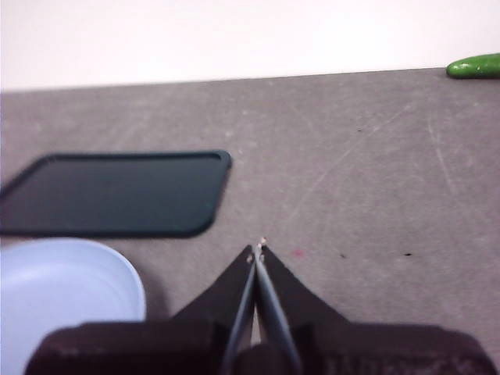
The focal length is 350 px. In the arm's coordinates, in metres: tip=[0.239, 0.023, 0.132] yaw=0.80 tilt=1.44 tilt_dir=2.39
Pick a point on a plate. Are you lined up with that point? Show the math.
Plate: at (63, 297)
Where the gripper would land if lowered vertically: below the image
Error right in the image ≈ -0.164 m
Error up in the image ≈ 0.111 m
Image right, in the arm's axes = (cos(yaw), sin(yaw)) = (cos(0.80), sin(0.80)) = (0.697, 0.717)
Image up, in the arm's axes = (-sin(yaw), cos(yaw)) = (-0.717, 0.697)
Move = error right × image right + error up × image up = -0.164 × (0.697, 0.717) + 0.111 × (-0.717, 0.697) = (-0.194, -0.040) m
Goal = tip + move = (0.239, 0.023) + (-0.194, -0.040) = (0.045, -0.017) m
Length of the move = √((-0.194)² + (-0.040)²) = 0.198 m
Lined up (within 0.02 m)? 0.198 ≥ 0.02, so no
